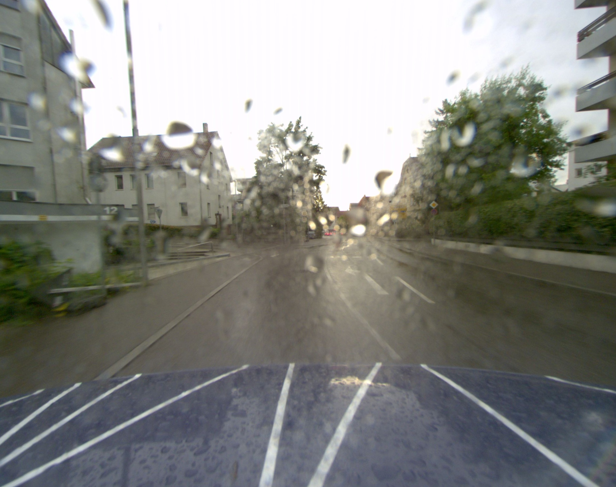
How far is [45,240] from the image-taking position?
32.3ft

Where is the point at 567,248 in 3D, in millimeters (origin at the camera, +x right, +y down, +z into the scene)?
(8321, 135, 8855)

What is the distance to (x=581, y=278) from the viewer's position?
26.6 ft

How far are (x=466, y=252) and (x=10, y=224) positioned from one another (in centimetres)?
1993

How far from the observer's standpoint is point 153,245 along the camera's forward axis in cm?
1748

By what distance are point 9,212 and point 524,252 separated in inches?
738

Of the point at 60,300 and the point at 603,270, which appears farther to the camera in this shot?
the point at 603,270

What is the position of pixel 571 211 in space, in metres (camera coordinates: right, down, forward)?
(8.15, -1.01, 8.50)

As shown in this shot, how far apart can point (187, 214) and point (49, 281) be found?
28.5m

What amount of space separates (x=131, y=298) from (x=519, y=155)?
21659 millimetres

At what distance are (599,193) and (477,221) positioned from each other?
17.6 feet

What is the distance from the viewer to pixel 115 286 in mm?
6172

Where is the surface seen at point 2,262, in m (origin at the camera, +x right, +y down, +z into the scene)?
(-5.80, 0.36, 4.50)

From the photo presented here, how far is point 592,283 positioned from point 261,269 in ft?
34.7

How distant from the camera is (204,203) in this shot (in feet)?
87.9

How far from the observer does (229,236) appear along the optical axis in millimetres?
30750

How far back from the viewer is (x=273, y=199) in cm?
3123

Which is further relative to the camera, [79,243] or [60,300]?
[79,243]

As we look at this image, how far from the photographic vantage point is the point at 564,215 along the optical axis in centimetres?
866

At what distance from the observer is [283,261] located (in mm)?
13784

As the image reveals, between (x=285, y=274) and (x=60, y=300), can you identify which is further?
(x=285, y=274)

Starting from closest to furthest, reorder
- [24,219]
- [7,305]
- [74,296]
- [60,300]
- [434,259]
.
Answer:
[7,305] < [60,300] < [74,296] < [24,219] < [434,259]

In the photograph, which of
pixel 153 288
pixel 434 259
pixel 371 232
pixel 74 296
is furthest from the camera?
pixel 371 232
